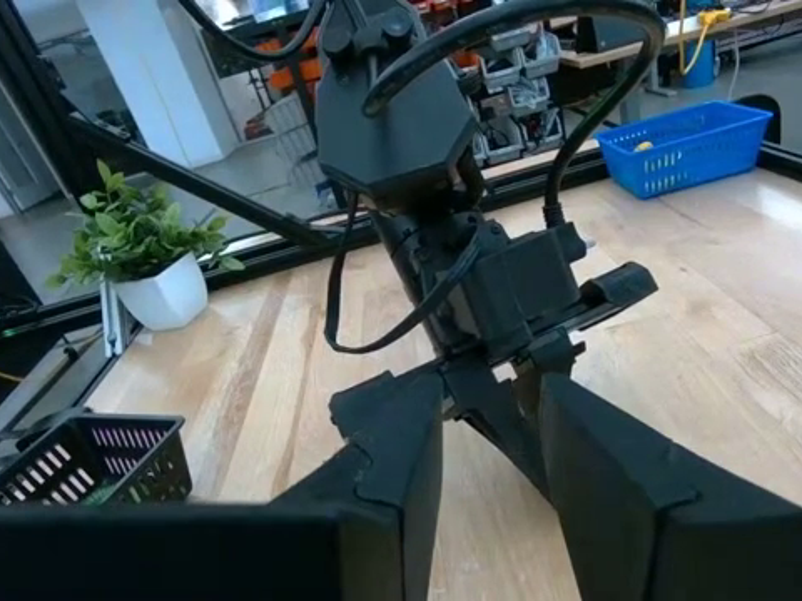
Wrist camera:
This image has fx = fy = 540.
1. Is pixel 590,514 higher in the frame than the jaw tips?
no
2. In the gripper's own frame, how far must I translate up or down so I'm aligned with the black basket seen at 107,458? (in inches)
down 7.1 inches
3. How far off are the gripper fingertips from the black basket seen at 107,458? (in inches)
14.7 inches
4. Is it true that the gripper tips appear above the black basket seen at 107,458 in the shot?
yes
